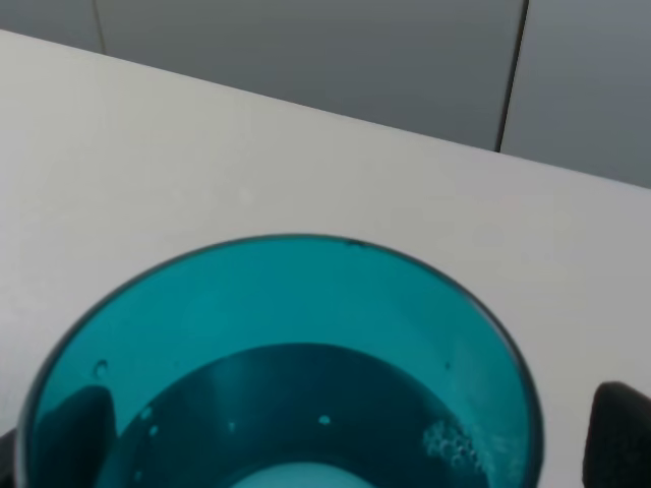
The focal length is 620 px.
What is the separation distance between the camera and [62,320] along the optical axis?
0.225m

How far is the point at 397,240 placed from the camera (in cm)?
26.4

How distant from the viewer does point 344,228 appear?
0.269 metres

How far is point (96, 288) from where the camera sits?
0.779ft
